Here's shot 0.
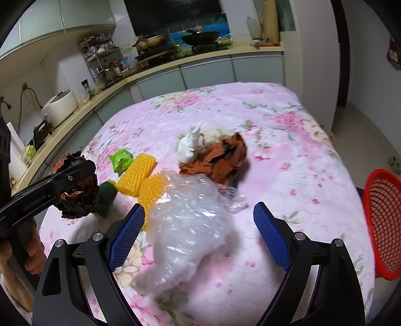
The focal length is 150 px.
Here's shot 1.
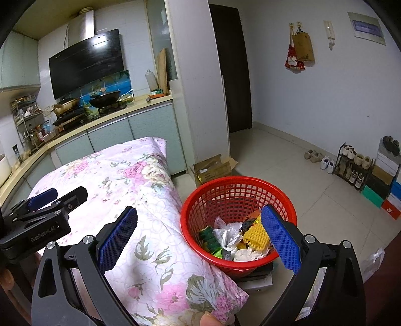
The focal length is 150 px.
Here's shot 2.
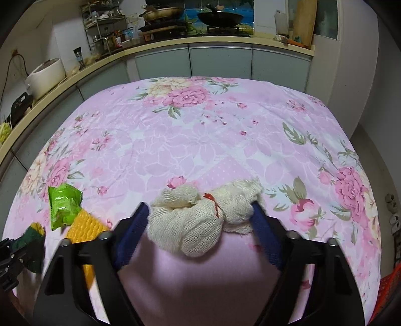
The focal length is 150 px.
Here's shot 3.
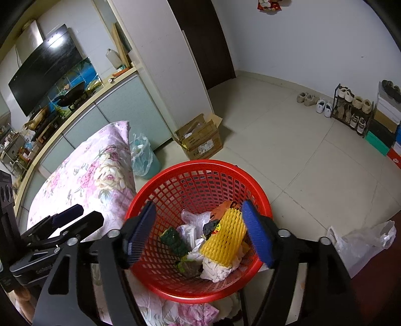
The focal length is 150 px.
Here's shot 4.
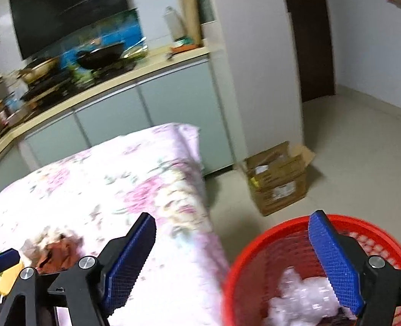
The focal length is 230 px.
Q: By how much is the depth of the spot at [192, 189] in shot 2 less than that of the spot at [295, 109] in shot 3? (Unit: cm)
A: 108.3cm
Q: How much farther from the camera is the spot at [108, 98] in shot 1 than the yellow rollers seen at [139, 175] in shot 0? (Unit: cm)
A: 86.5cm
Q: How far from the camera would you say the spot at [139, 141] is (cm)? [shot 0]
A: 33.8cm
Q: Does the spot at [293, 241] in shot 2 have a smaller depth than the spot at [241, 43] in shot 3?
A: yes
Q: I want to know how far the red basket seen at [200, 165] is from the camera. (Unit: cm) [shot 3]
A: 24.5cm
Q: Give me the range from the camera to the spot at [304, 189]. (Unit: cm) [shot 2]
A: 12.3cm
